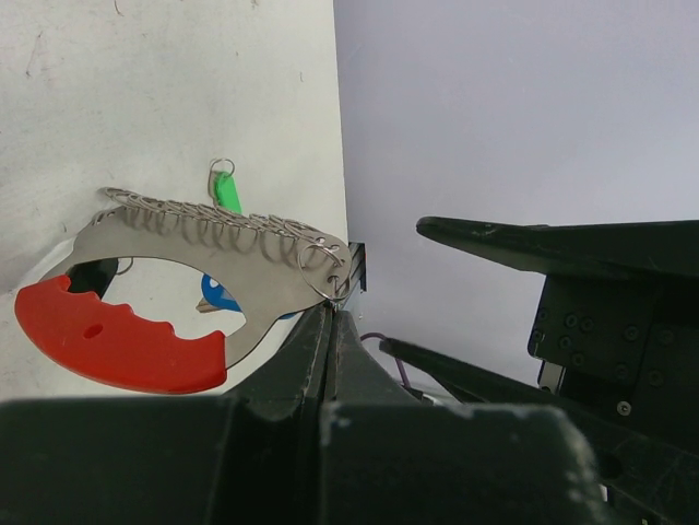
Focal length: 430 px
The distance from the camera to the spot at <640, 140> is 50.3 cm.
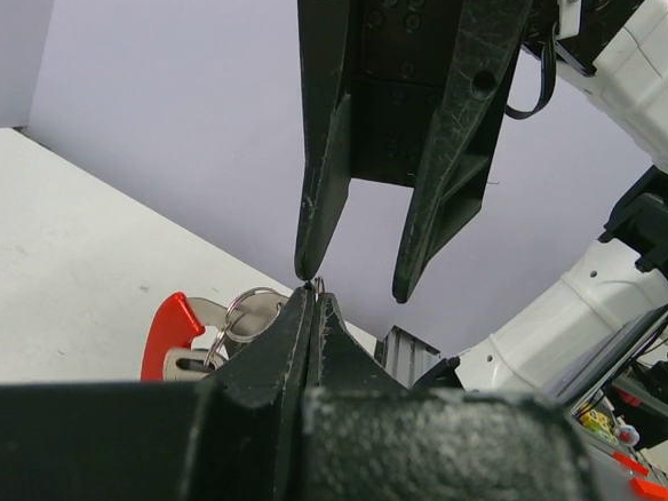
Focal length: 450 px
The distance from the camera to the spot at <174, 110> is 72.1 cm.
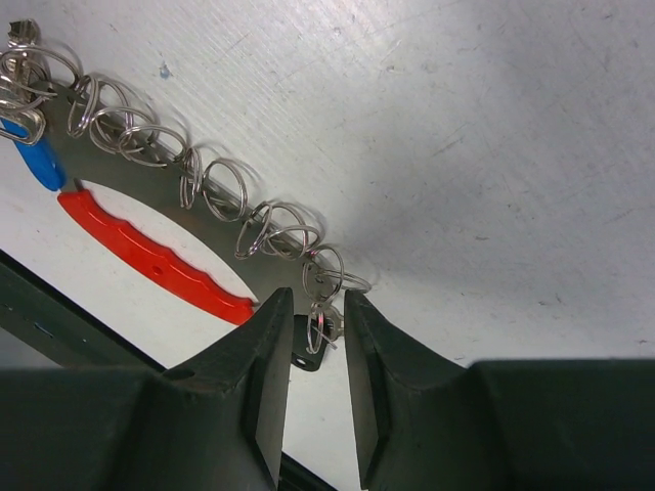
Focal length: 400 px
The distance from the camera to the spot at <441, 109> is 11.2 cm.
